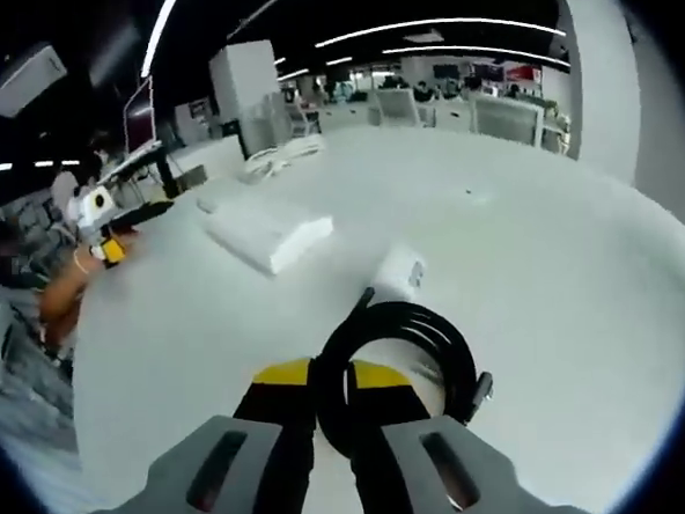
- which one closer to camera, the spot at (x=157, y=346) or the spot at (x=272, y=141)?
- the spot at (x=157, y=346)
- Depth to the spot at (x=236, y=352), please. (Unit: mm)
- 180 mm
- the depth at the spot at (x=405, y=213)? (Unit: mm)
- 305 mm
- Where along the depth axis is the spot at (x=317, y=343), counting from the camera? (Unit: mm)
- 180 mm
